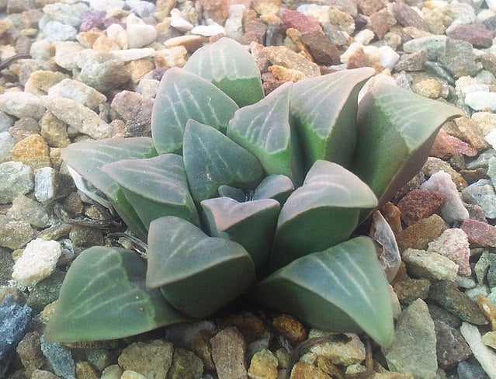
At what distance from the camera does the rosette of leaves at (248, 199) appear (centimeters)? 13.6 centimeters
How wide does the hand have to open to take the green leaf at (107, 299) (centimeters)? 1.7 centimeters
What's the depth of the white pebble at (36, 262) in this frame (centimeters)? 14.4 centimeters
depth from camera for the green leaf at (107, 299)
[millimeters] 124 millimeters
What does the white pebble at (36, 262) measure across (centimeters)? 0.7 centimeters
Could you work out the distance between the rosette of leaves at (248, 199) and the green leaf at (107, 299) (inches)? 1.2 inches
